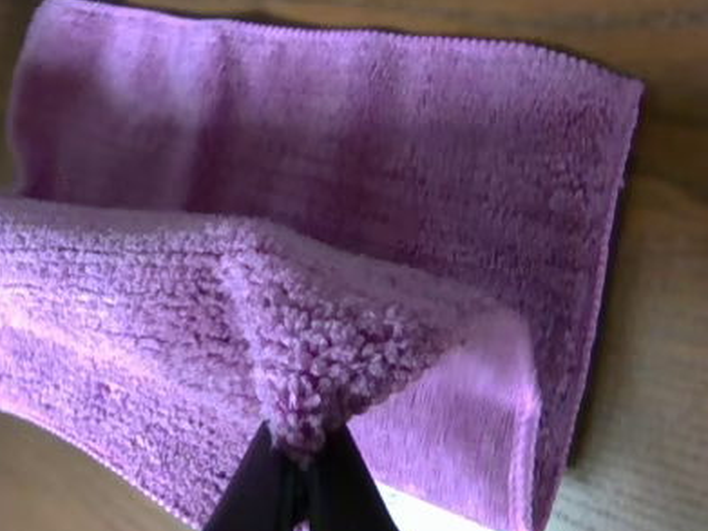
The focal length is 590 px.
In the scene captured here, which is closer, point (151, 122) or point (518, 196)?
point (518, 196)

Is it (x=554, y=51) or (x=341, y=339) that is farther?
(x=554, y=51)

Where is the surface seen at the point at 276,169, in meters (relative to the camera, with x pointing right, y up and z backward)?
(-0.029, 0.035, -0.212)

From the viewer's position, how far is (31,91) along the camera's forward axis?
0.890 feet

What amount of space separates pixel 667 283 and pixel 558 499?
0.213ft

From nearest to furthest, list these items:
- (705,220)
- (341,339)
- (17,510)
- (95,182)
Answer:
1. (341,339)
2. (705,220)
3. (95,182)
4. (17,510)

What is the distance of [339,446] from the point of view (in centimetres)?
8.0

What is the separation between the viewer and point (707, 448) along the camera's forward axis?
152 mm

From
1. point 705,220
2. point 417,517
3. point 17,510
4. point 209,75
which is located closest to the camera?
point 705,220

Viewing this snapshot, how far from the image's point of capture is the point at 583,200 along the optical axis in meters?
0.16

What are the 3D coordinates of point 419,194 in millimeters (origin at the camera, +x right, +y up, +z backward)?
(20, 22, -184)

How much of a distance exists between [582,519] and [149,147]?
20.4 centimetres

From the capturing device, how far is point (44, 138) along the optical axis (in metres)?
0.27

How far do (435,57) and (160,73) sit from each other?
0.399 feet

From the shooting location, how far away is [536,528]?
0.542ft

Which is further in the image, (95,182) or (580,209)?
(95,182)

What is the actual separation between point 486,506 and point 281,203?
0.12 m

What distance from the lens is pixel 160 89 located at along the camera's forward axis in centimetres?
23.9

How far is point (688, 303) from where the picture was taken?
15.4cm

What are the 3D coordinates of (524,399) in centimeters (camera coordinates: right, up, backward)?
(4.5, -3.5, -16.2)

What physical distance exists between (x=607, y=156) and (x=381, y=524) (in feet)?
0.43

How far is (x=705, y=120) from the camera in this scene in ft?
0.50

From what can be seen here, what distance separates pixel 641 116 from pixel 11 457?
324 mm
